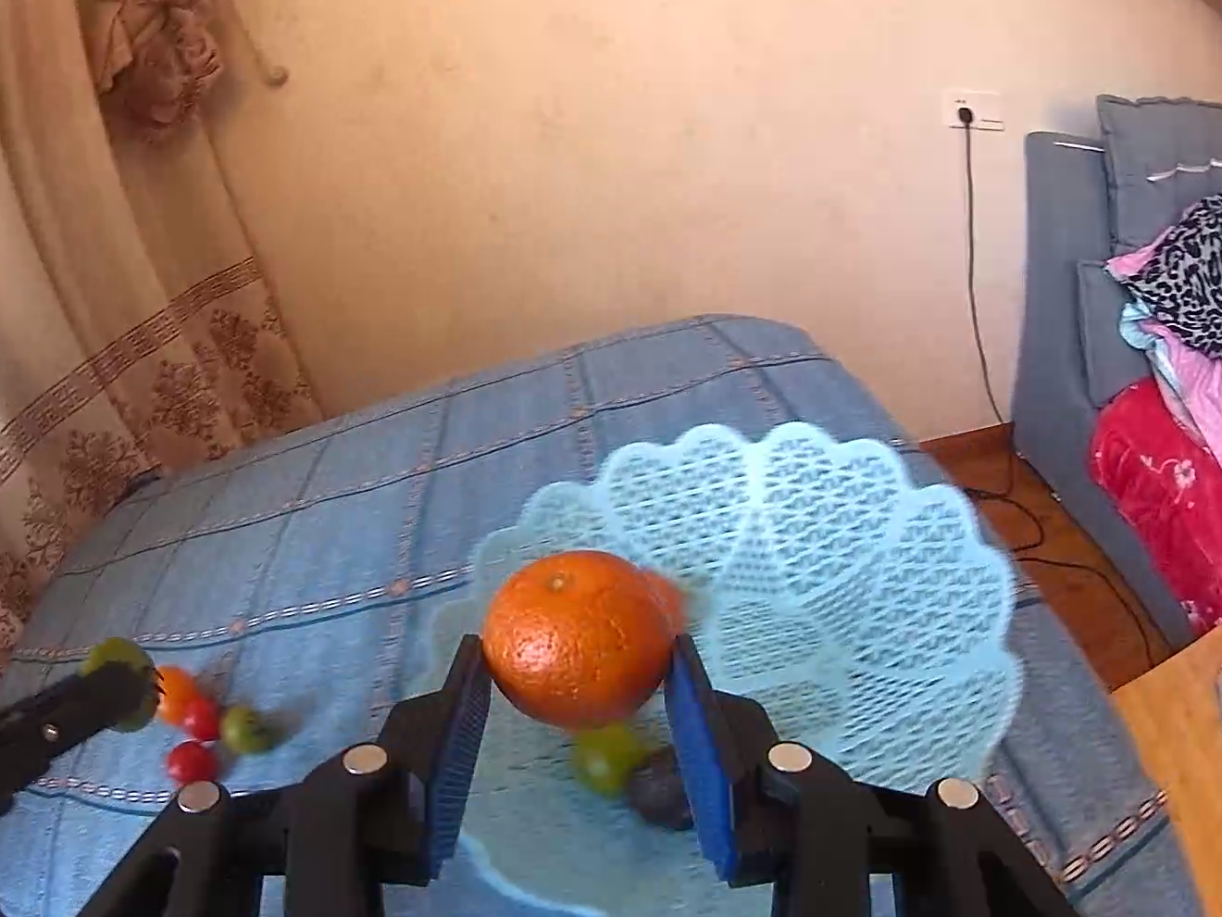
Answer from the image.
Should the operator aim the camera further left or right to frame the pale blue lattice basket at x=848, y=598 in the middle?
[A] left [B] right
[B] right
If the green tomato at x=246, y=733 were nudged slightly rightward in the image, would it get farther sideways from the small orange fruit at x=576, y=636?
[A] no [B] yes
[A] no
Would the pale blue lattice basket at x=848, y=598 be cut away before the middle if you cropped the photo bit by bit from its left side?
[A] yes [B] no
[B] no
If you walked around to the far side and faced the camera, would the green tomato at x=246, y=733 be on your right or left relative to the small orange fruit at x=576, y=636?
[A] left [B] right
[B] right
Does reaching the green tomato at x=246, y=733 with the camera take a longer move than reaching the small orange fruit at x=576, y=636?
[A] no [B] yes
[B] yes
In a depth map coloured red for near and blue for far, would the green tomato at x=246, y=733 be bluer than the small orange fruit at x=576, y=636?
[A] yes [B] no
[A] yes
